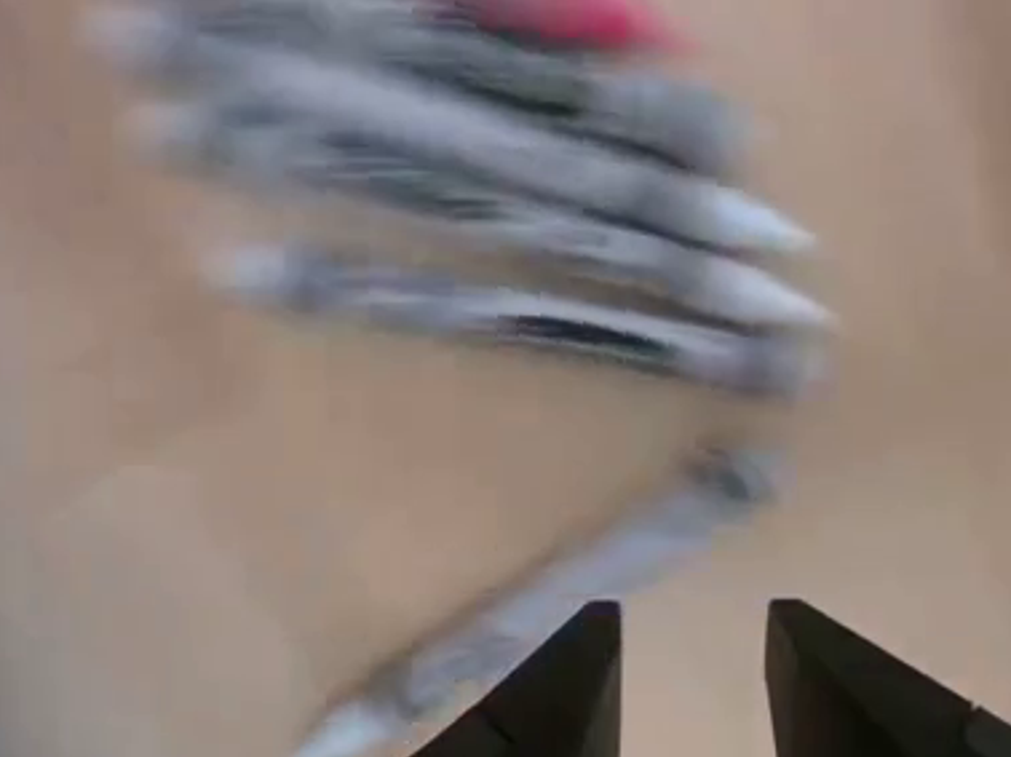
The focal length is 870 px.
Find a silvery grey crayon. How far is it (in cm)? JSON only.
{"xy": [295, 276], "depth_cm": 12.7}
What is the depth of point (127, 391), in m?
0.132
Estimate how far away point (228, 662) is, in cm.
14.4
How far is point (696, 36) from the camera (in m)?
0.119
